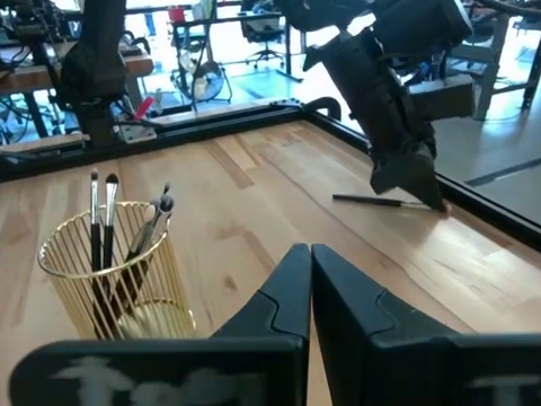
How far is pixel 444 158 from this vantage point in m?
2.384

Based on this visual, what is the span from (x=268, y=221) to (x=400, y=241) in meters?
0.143

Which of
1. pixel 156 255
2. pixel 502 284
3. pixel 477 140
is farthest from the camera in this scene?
pixel 477 140

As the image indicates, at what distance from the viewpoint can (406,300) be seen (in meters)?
0.304

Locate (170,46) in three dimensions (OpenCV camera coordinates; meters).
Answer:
(-1.019, -1.599, 3.752)

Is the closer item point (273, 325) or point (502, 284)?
point (273, 325)

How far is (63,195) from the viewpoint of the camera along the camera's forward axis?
0.503 metres

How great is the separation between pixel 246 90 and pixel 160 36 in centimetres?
105.4

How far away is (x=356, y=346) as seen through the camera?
6.6 centimetres

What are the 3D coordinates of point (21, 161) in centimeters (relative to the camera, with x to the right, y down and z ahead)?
(-37.0, -6.1, 55.2)

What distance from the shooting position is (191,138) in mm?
641

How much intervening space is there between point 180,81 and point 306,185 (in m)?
3.323

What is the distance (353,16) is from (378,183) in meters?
0.155

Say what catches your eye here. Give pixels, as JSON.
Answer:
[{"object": "thin dark brush", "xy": [373, 201]}, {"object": "gold wire cup", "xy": [114, 281]}]

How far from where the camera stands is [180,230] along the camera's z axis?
0.413 metres

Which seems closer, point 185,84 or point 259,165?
point 259,165

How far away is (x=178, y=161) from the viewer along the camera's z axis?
0.576m

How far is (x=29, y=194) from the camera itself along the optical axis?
513 mm
